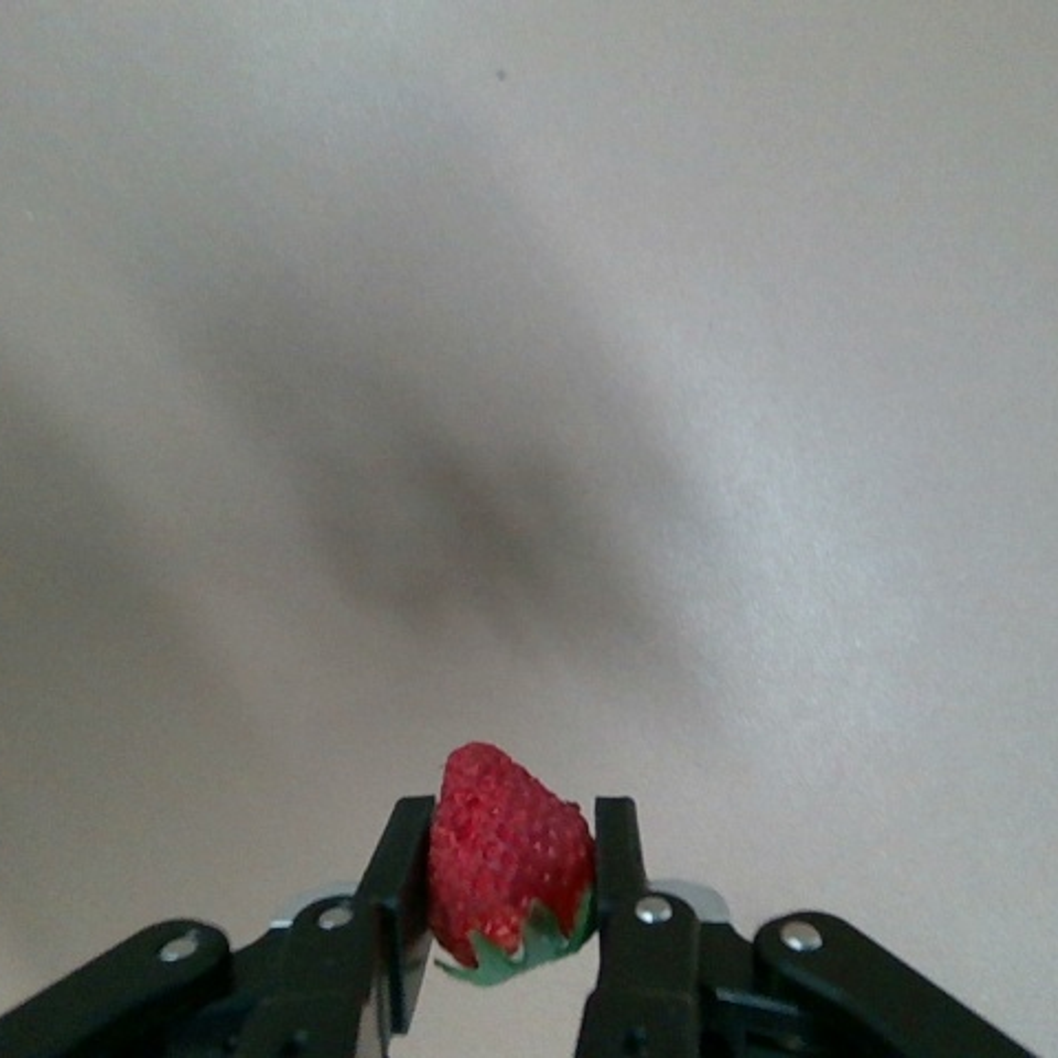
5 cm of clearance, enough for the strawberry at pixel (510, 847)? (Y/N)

Y

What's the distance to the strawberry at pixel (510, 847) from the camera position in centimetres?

13.3 cm

